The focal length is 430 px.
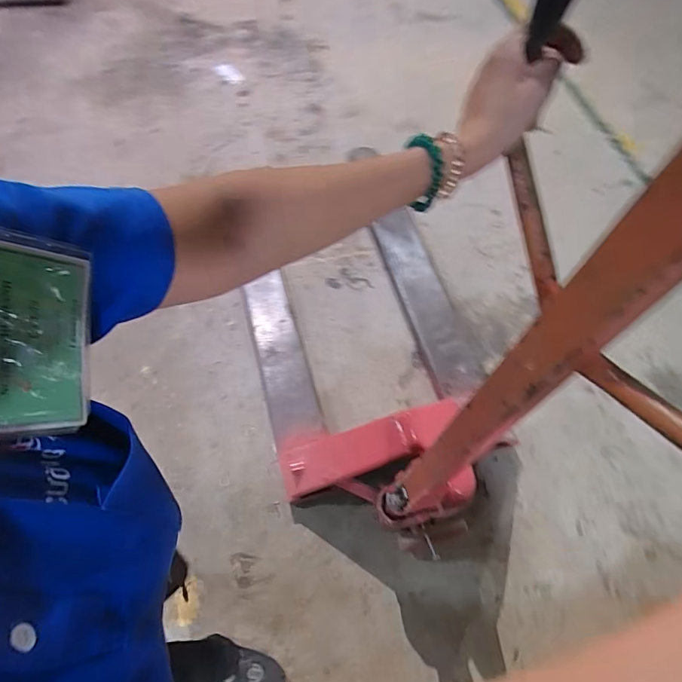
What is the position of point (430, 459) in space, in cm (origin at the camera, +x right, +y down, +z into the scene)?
(13.3, 18.1, 65.6)

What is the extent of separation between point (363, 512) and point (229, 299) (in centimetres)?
79.2

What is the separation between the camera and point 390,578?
1.089 meters

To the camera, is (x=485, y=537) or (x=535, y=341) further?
(x=485, y=537)

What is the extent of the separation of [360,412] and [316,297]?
440mm

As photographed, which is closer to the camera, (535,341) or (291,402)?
(535,341)

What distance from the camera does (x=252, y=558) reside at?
107.6cm

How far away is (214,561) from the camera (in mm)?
1068

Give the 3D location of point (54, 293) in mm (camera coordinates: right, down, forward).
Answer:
(-147, -24, 211)

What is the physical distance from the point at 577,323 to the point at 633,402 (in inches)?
2.63

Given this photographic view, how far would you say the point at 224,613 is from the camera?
1007 mm

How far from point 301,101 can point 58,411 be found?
2.072 metres

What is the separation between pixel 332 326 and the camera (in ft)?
4.806

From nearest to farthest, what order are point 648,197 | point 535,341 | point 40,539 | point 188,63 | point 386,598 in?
point 40,539 < point 648,197 < point 535,341 < point 386,598 < point 188,63

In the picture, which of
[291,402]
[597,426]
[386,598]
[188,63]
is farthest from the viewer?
[188,63]

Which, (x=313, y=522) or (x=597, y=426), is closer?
(x=313, y=522)

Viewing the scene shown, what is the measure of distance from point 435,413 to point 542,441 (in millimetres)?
632

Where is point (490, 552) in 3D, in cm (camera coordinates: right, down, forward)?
(38.4, 55.1, 112.4)

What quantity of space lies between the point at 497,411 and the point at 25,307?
0.422 meters

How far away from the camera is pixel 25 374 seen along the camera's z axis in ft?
0.643

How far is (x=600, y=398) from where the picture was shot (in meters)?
1.426

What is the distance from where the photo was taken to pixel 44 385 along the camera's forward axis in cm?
20.4

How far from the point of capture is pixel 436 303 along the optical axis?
1479 millimetres
